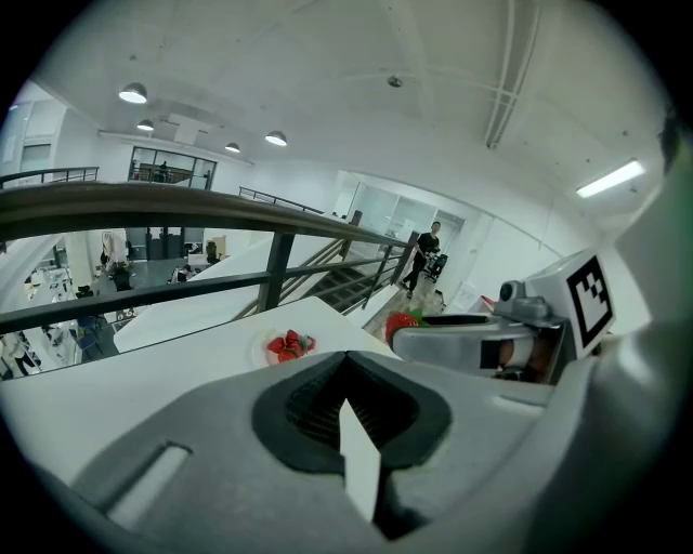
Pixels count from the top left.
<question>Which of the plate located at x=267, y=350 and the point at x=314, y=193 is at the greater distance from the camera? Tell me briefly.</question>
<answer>It's the point at x=314, y=193.</answer>
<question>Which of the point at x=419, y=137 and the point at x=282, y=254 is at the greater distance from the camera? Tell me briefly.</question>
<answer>It's the point at x=419, y=137.</answer>
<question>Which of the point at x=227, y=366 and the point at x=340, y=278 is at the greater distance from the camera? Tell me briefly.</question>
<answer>It's the point at x=340, y=278.</answer>
